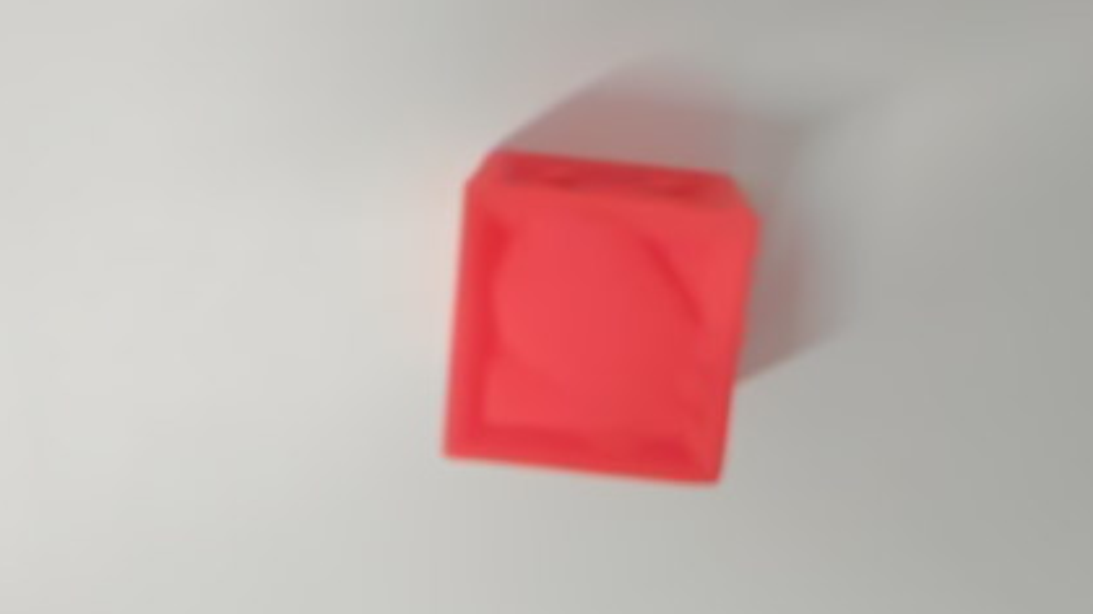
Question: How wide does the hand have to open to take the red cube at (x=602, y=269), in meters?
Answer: 0.053 meters

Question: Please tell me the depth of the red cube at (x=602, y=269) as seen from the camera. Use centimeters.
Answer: 24.3 centimeters

